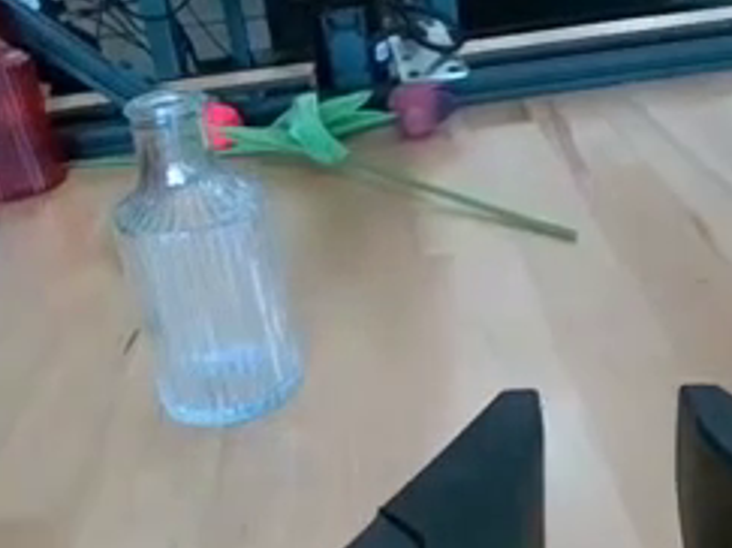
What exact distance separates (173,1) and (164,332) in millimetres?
1877

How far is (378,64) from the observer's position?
732 millimetres

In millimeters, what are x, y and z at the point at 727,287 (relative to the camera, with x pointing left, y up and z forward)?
(-168, -6, 436)

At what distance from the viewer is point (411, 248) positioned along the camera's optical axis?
53.2 cm

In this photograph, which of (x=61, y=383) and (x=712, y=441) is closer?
(x=712, y=441)

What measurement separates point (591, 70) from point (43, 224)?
0.408 m

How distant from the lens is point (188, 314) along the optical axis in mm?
387

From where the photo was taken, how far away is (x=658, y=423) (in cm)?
35.6

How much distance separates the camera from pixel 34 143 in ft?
2.291

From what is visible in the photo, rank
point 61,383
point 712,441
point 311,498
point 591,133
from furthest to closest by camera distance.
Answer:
point 591,133 → point 61,383 → point 311,498 → point 712,441

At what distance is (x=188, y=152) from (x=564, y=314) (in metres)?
0.182

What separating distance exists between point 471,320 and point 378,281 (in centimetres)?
6.8

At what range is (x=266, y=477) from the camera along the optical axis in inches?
14.58

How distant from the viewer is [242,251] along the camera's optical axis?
0.385 m

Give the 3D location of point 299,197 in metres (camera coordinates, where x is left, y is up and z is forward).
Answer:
(0.039, 0.048, 0.622)

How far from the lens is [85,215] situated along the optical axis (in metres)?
0.652

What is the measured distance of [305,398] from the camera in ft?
1.354

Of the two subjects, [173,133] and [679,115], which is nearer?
[173,133]

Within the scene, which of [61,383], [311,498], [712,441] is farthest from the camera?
[61,383]

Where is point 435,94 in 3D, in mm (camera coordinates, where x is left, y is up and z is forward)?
(-51, 128, 694)

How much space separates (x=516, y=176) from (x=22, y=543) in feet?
1.167

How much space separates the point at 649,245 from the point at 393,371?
0.161 metres

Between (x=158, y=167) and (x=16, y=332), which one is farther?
(x=16, y=332)
